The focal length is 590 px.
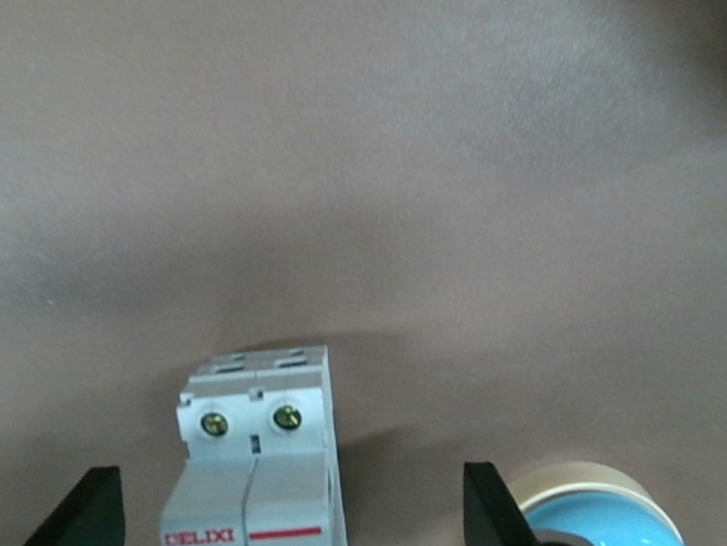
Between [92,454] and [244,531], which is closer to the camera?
[244,531]

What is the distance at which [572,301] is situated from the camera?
183 millimetres

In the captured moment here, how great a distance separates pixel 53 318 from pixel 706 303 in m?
0.202

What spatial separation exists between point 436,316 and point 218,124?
0.087 metres

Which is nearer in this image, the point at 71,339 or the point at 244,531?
the point at 244,531

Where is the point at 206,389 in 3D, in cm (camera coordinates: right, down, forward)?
(-4.0, 3.0, 14.7)

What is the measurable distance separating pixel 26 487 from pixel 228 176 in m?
0.123

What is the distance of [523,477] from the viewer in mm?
192

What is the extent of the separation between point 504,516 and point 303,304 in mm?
84

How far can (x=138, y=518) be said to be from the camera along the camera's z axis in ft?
0.623

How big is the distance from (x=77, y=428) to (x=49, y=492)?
0.025 m

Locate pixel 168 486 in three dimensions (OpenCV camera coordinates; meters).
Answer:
(-0.064, 0.070, 0.188)

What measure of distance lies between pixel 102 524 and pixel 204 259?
0.252 ft

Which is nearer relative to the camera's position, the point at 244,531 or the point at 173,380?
the point at 244,531

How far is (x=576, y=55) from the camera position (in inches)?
6.67

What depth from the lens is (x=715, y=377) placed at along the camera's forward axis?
189 mm

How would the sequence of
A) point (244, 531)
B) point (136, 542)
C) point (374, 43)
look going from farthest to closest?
1. point (136, 542)
2. point (374, 43)
3. point (244, 531)

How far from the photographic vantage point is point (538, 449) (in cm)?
19.1

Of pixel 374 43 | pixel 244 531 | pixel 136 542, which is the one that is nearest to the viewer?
pixel 244 531

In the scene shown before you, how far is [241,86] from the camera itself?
0.551 ft

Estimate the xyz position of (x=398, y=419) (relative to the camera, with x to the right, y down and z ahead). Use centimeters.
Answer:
(1.1, 4.6, 18.7)

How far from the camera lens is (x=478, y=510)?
0.135 meters

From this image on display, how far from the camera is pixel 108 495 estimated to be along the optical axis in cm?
13.8
